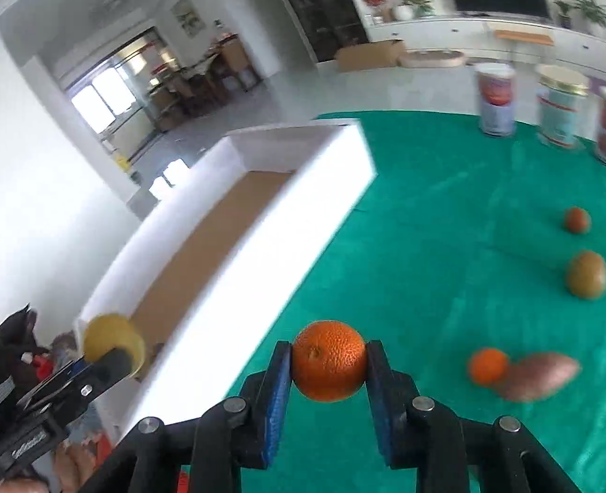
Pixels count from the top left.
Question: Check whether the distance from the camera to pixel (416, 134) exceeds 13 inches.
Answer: Yes

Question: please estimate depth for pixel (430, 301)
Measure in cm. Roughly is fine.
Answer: Around 27 centimetres.

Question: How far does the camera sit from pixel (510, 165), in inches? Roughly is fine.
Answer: 13 inches or so.

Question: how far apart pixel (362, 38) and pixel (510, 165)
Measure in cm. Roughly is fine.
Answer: roughly 294 centimetres

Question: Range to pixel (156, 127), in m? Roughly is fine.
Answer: Close to 4.33 metres.

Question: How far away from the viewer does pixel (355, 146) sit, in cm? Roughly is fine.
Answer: Roughly 39 centimetres.

